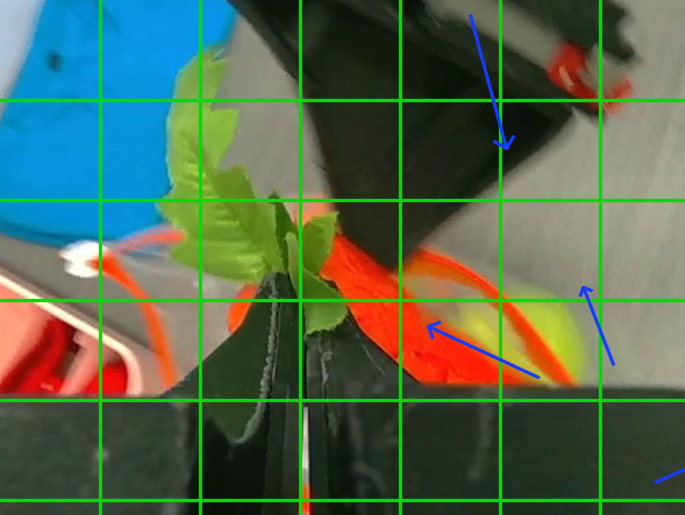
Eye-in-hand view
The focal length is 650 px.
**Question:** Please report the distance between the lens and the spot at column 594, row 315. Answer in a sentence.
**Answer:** By my estimate, the spot at column 594, row 315 is 40.1cm from the camera.

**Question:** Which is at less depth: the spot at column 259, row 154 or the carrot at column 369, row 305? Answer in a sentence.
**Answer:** Of the spot at column 259, row 154 and the carrot at column 369, row 305, the lower depth value goes to the carrot at column 369, row 305.

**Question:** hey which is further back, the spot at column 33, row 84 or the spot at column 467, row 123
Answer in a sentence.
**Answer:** Between the spot at column 33, row 84 and the spot at column 467, row 123, the one lying at greater depth is the spot at column 33, row 84.

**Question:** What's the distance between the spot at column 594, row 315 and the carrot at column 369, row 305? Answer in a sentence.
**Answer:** The distance from the spot at column 594, row 315 to the carrot at column 369, row 305 is 26.3cm.

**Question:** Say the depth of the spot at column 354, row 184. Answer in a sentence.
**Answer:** Along the camera's viewing axis, the spot at column 354, row 184 is 16.7cm out.

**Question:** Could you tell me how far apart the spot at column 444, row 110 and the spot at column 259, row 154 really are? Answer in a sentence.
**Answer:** The straight-line distance between the spot at column 444, row 110 and the spot at column 259, row 154 is 36.5cm.

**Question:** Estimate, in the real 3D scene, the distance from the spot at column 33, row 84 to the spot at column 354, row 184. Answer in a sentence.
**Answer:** distance from the spot at column 33, row 84 to the spot at column 354, row 184 is roughly 52.4cm

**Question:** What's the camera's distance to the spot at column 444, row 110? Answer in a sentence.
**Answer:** Measured from the camera, the spot at column 444, row 110 is 15.3cm away.

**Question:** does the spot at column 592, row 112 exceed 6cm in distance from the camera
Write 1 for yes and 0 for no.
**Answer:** 1

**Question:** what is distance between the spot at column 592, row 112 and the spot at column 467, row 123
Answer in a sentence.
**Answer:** Going straight from the spot at column 592, row 112 to the spot at column 467, row 123 covers 3.0cm.

